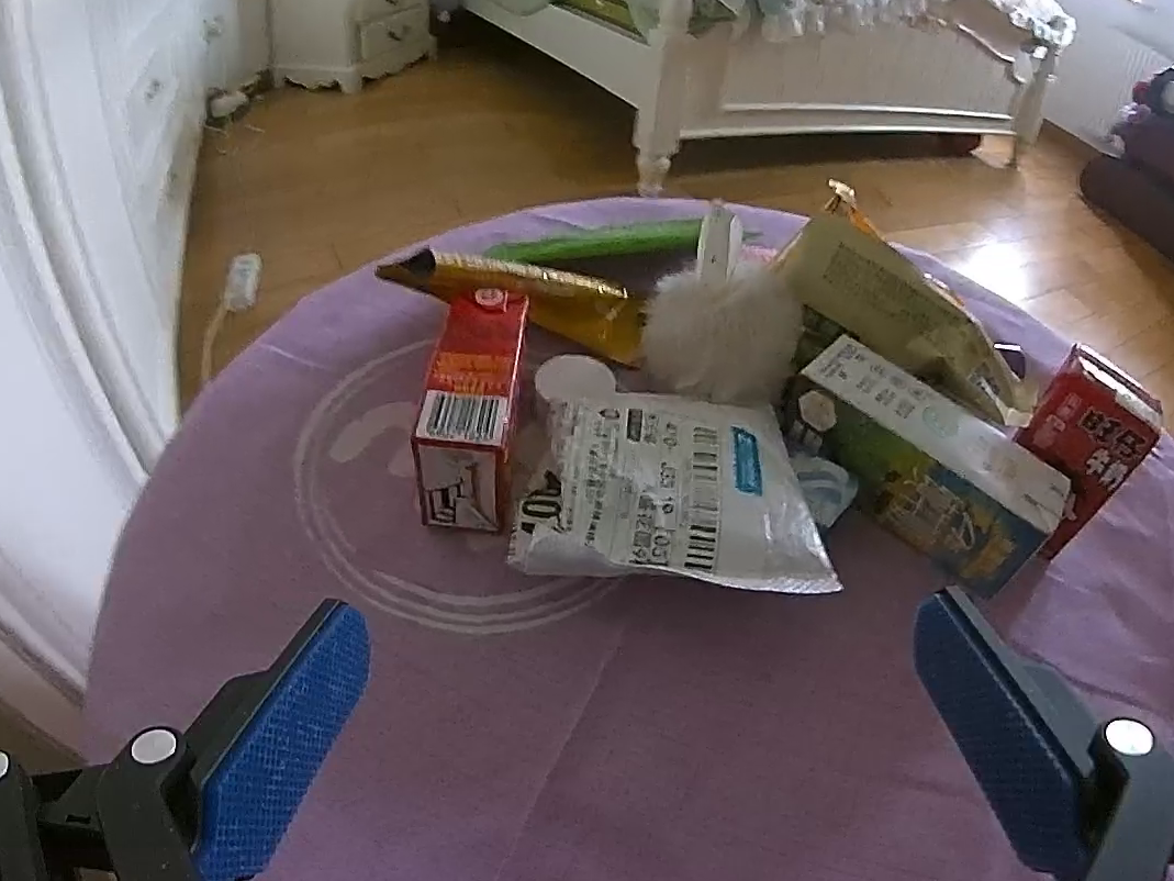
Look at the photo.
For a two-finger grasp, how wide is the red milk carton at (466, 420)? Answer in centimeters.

3.2 centimeters.

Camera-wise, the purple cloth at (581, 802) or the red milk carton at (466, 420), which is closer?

The purple cloth.

